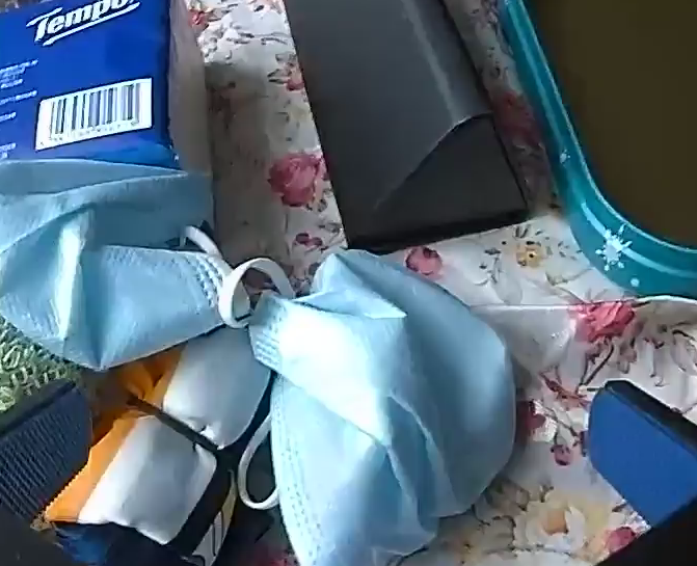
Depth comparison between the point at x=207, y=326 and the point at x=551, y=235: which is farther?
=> the point at x=551, y=235
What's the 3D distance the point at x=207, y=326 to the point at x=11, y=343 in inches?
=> about 2.0 inches
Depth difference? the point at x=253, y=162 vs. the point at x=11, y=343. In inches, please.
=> about 4.1 inches
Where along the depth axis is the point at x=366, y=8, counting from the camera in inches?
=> about 10.0 inches
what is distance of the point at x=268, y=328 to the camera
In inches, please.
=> about 7.5 inches
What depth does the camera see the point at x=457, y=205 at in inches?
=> about 9.6 inches
